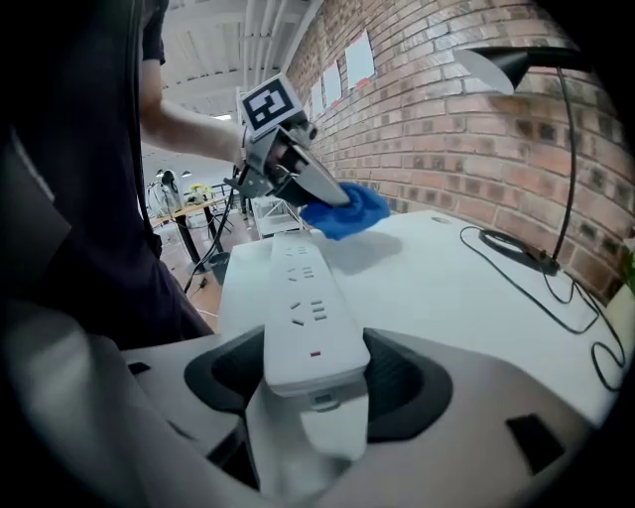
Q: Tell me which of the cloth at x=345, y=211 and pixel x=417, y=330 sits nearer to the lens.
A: Pixel x=417, y=330, I think.
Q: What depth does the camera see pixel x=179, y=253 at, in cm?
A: It's about 194.8 cm away.
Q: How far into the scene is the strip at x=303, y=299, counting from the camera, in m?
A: Approximately 0.115 m.
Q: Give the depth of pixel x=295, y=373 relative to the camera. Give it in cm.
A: It's roughly 7.0 cm from the lens.
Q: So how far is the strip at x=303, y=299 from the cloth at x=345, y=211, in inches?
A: Estimated: 4.8 in.
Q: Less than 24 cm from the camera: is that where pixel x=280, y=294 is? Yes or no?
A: Yes.
